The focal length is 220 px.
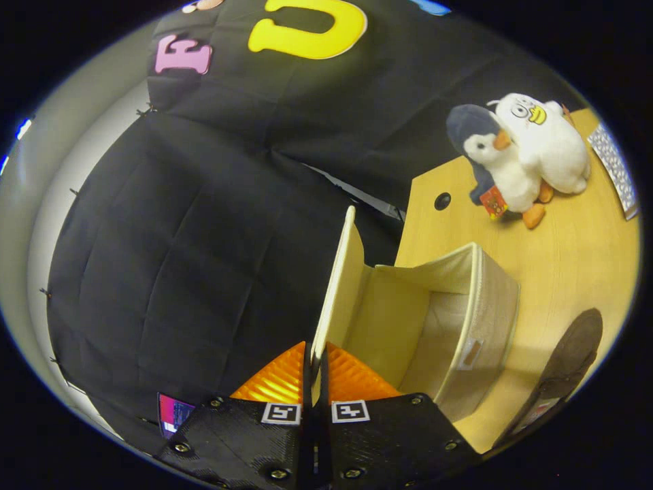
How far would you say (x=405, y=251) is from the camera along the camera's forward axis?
63.6cm

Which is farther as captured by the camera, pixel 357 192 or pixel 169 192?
pixel 357 192

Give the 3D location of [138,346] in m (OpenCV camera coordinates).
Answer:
(-0.795, 0.488, 0.592)

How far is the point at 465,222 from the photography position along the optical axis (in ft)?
1.452

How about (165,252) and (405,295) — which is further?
(165,252)

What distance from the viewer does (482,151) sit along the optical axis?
0.738ft

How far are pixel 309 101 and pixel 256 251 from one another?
25.90 inches

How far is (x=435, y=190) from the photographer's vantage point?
596mm

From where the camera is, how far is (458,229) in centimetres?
45.7

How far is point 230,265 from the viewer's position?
79.9 centimetres

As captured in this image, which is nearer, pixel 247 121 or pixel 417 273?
pixel 417 273

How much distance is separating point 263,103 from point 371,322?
2.755ft

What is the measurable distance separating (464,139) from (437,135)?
37.7 centimetres

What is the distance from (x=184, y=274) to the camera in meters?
0.729

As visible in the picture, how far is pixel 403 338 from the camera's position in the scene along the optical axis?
35.4cm

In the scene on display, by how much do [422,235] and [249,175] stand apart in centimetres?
71.4

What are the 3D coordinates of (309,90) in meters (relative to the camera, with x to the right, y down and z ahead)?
(-0.045, -0.551, 0.528)

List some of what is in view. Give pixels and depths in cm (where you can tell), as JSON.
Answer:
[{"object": "beige storage box", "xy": [479, 327], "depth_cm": 16.9}, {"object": "wooden table", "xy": [574, 258]}, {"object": "dark shoe", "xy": [567, 361]}]
